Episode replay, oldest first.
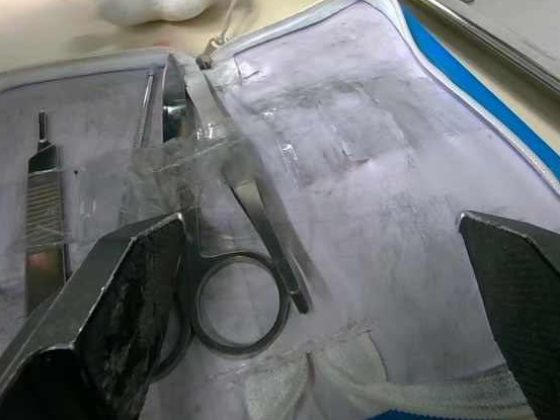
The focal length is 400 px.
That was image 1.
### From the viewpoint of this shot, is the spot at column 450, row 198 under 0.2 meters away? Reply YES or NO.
YES

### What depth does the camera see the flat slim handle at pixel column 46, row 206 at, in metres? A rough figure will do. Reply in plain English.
Estimated at 0.11 meters.

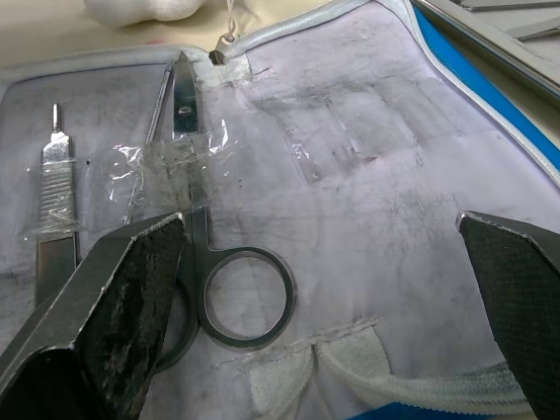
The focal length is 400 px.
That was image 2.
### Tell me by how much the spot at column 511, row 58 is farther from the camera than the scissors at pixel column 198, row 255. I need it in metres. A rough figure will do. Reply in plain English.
About 0.04 meters further away.

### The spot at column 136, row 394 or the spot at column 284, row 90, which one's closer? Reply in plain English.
It's the spot at column 136, row 394.

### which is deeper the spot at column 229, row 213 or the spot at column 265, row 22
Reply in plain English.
My answer is the spot at column 265, row 22.

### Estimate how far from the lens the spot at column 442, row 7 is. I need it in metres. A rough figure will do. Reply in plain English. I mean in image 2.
About 0.18 meters from the camera.

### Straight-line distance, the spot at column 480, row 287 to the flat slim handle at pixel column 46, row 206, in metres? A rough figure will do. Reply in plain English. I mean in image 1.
I'd say 0.11 meters.

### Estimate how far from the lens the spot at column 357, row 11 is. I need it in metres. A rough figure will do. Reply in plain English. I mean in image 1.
I'd say 0.16 meters.

